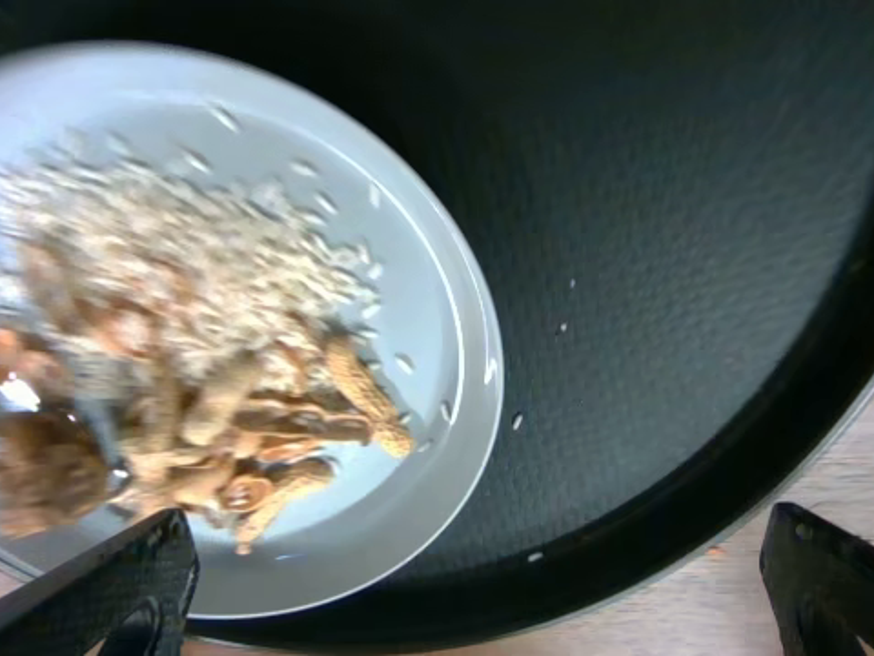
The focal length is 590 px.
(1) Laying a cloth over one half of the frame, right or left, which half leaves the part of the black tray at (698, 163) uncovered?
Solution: left
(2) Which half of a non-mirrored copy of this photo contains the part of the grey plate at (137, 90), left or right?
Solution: left
